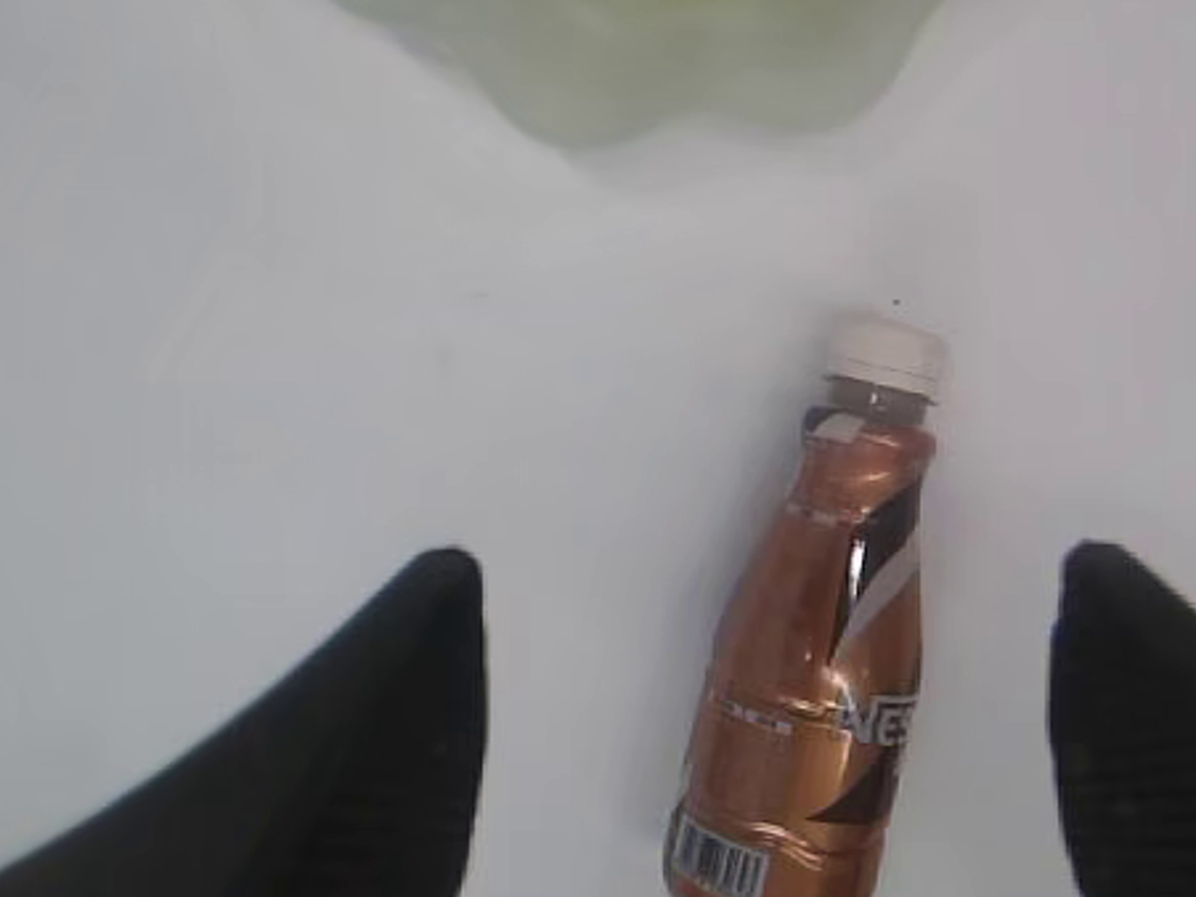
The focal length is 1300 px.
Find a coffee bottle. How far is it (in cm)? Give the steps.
Position in the image: (810, 699)
Edges: (725, 614), (922, 657)
Span in the image = √((922 - 725)² + (657 - 614)²) = 202 px
True span ≈ 5.4 cm
Depth = focal length × true span / span in the image = 1300 × 5.4 / 202 = 34.8 cm
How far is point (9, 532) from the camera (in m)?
0.387
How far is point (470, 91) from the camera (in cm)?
39.2
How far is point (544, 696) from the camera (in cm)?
38.9
